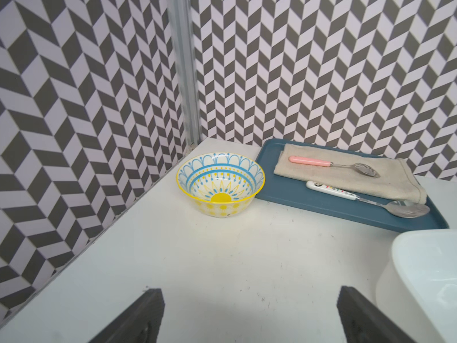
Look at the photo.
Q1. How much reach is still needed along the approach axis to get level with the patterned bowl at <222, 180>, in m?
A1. I'd say 0.248 m.

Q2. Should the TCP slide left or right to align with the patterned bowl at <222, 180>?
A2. For the patterned bowl at <222, 180>, it's left.

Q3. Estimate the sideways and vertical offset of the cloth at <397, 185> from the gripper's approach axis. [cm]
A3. The sideways and vertical offset from the gripper's axis to the cloth at <397, 185> is 28.8 cm right and 7.2 cm down.

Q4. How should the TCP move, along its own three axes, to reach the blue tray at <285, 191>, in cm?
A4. Using the gripper's own axes, the move from the fingertips to the blue tray at <285, 191> is 8.7 cm right, 8.2 cm down and 23.6 cm forward.

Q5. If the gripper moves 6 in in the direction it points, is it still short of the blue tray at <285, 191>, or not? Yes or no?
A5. yes

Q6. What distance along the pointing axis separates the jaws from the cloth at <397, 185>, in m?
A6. Still 0.241 m.

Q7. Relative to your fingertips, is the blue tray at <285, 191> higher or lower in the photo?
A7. The blue tray at <285, 191> is higher in the photo.

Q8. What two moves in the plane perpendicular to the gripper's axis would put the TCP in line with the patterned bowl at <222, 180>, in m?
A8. The sideways and vertical offset from the gripper's axis to the patterned bowl at <222, 180> is 0.025 m left and 0.069 m down.

